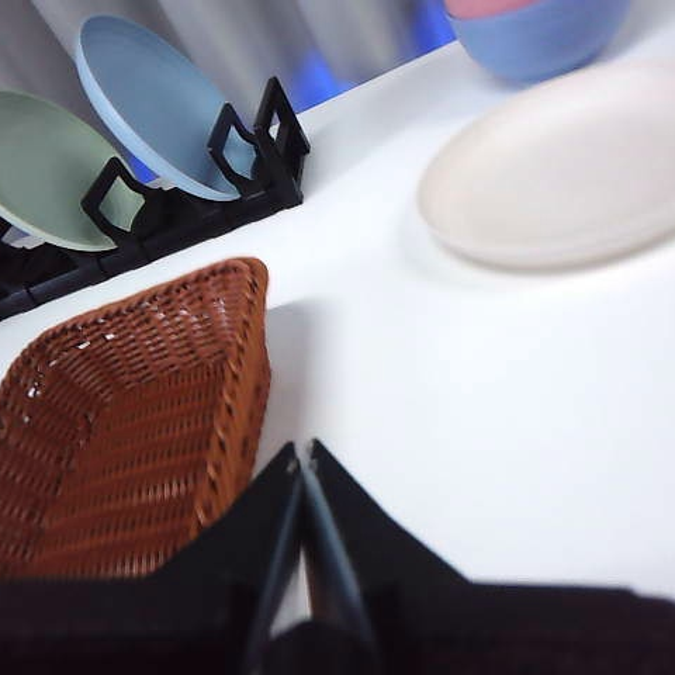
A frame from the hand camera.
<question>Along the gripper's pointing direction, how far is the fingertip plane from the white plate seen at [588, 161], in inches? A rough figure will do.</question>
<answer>13 in more.</answer>
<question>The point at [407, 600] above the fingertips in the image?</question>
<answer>No.</answer>
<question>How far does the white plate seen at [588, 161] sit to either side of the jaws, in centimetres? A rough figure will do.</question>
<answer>Best guess: 19 cm right.</answer>
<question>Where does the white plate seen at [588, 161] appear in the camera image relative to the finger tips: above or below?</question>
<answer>The white plate seen at [588, 161] appears above the finger tips in the camera image.</answer>
